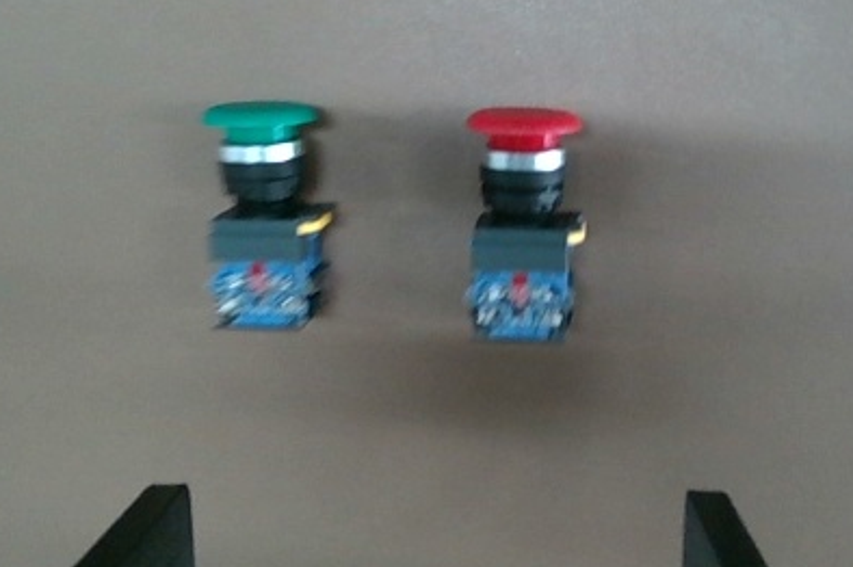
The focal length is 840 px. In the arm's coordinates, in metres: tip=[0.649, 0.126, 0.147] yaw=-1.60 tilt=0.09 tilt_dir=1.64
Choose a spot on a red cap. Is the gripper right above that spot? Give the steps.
Red cap: at (518, 128)
Going straight down, the gripper lands at: (501, 332)
Gap right in the picture ≈ 0.007 m
Gap up in the picture ≈ 0.070 m
Picture right, in the arm's axes = (cos(yaw), sin(yaw)) = (cos(-1.60), sin(-1.60)) = (-0.029, -1.000)
Picture up, in the arm's axes = (-sin(yaw), cos(yaw)) = (1.000, -0.029)
Move = gap right * picture right + gap up * picture up = 0.007 * (-0.029, -1.000) + 0.070 * (1.000, -0.029) = (0.070, -0.009) m
Goal = tip + move = (0.649, 0.126) + (0.070, -0.009) = (0.719, 0.117) m
Length of the move = sqrt(0.070^2 + (-0.009)^2) = 0.071 m
Lined up (within 0.02 m)? 0.071 >= 0.02, so no
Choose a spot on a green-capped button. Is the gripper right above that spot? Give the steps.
Green-capped button: at (267, 122)
Going straight down, the gripper lands at: (501, 332)
Gap right in the picture ≈ -0.077 m
Gap up in the picture ≈ 0.073 m
Picture right, in the arm's axes = (cos(yaw), sin(yaw)) = (cos(-1.60), sin(-1.60)) = (-0.029, -1.000)
Picture up, in the arm's axes = (-sin(yaw), cos(yaw)) = (1.000, -0.029)
Move = gap right * picture right + gap up * picture up = -0.077 * (-0.029, -1.000) + 0.073 * (1.000, -0.029) = (0.075, 0.075) m
Goal = tip + move = (0.649, 0.126) + (0.075, 0.075) = (0.724, 0.201) m
Length of the move = sqrt(0.075^2 + 0.075^2) = 0.106 m
Lined up (within 0.02 m)? 0.106 >= 0.02, so no
